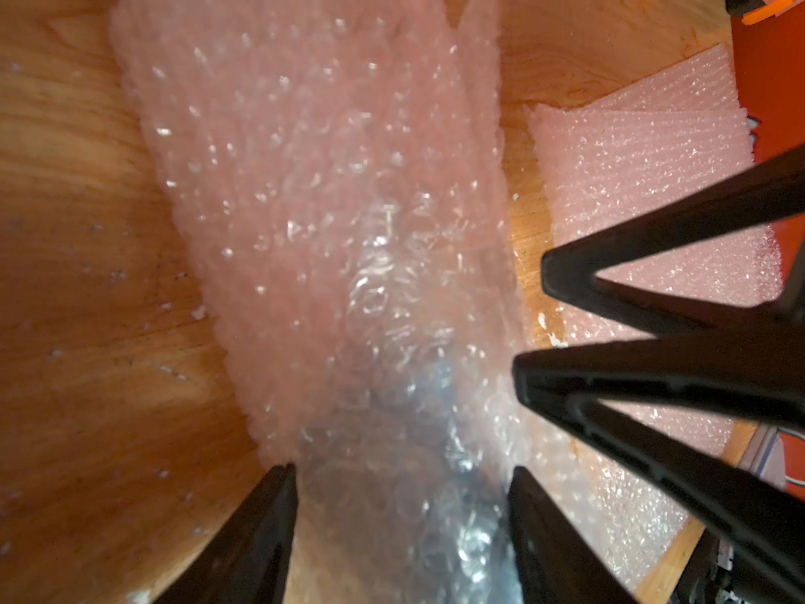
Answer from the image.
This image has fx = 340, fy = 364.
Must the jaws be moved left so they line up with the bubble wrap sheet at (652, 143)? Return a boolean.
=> false
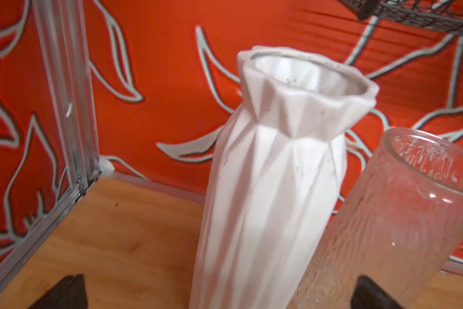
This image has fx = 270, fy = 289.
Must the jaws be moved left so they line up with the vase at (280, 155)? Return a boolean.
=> false
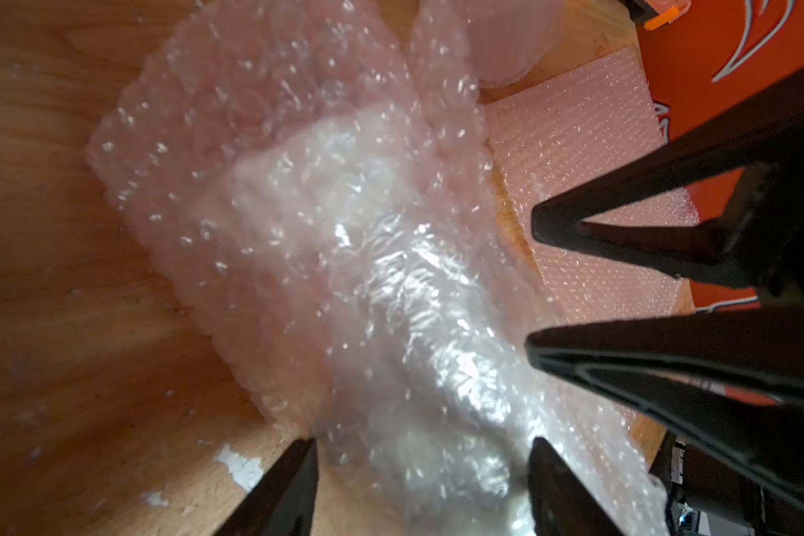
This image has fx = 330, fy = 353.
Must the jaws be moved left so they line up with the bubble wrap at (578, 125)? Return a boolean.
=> false
